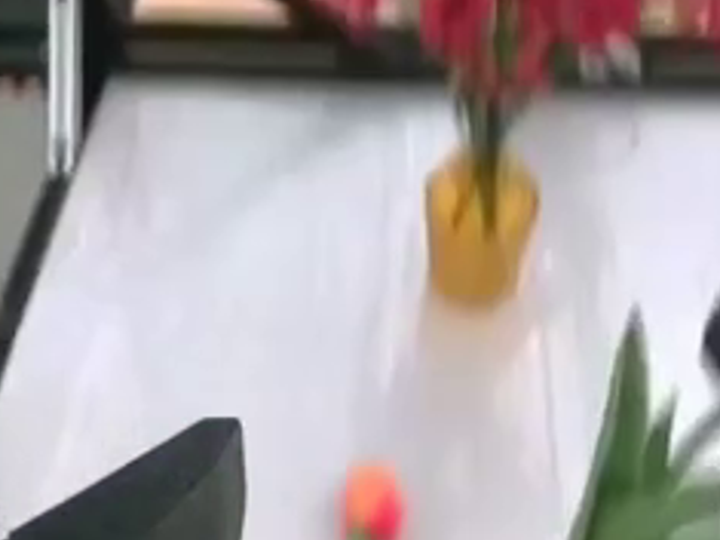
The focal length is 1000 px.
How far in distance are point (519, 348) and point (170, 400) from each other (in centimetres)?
22.4

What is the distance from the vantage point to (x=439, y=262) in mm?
648

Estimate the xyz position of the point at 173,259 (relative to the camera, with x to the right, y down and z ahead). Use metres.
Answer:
(-0.129, -0.007, 0.692)

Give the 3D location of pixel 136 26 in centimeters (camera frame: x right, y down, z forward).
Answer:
(-19.2, -21.0, 86.2)

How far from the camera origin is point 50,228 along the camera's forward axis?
2.345 ft

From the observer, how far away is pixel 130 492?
0.272 ft

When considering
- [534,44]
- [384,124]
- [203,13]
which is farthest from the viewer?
[203,13]

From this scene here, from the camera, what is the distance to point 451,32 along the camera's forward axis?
42.3cm

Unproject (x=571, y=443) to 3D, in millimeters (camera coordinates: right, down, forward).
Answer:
(128, 104, 588)

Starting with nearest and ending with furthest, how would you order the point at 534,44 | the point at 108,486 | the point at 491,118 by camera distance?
the point at 108,486 < the point at 534,44 < the point at 491,118

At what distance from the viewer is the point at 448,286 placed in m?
0.657

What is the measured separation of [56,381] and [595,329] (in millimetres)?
347

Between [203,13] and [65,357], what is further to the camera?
[203,13]

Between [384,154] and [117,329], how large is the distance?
0.248 m

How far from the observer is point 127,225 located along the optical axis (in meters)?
0.716

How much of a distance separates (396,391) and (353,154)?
22.5 centimetres

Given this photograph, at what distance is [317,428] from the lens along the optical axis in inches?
23.56

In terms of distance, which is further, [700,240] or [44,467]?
[700,240]

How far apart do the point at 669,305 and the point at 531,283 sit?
0.308 ft

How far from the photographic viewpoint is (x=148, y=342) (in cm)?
64.4

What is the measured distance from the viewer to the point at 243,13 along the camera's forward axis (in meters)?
0.873

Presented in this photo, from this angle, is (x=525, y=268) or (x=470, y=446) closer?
(x=470, y=446)

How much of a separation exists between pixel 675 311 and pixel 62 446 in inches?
15.85
